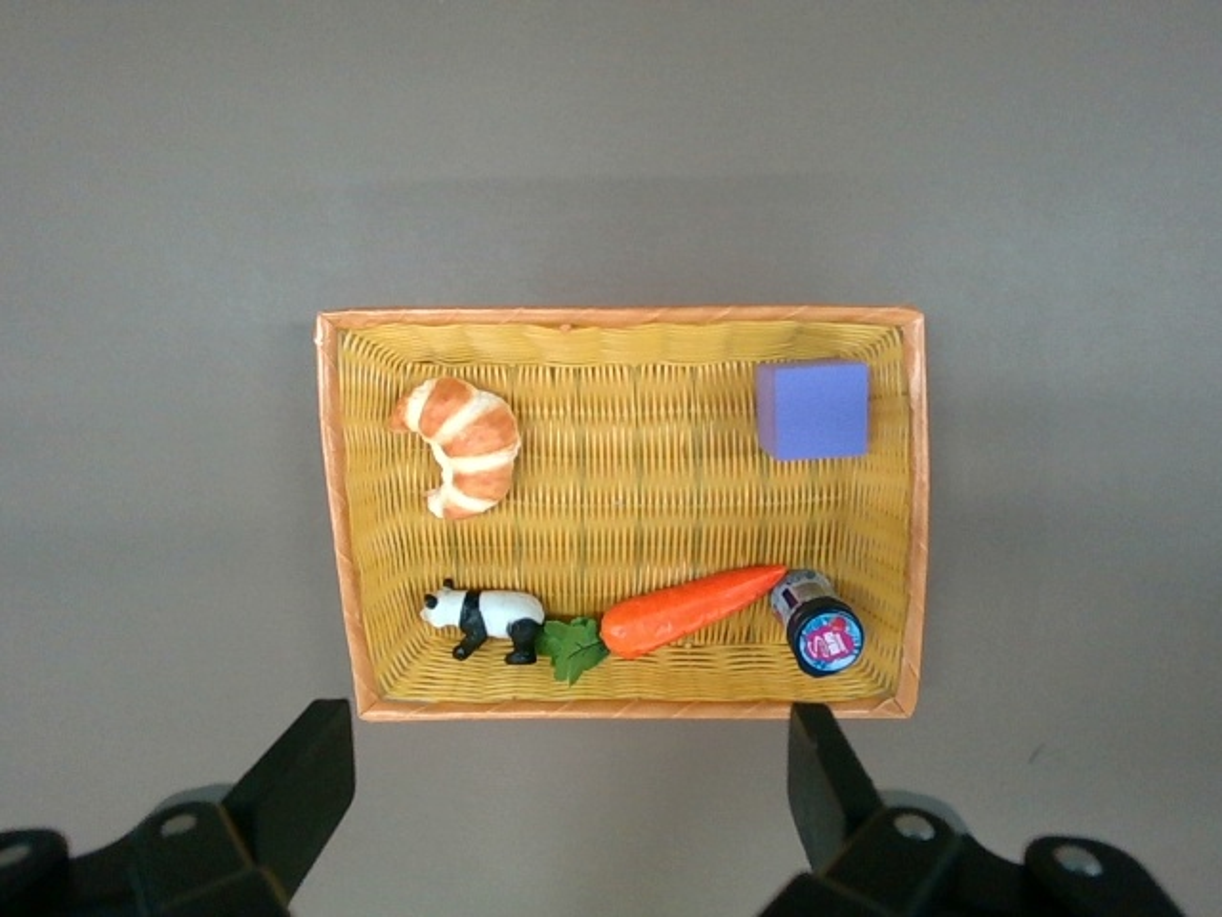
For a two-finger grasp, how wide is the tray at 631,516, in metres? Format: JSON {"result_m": 0.280}
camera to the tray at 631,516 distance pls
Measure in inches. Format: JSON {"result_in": 22.0}
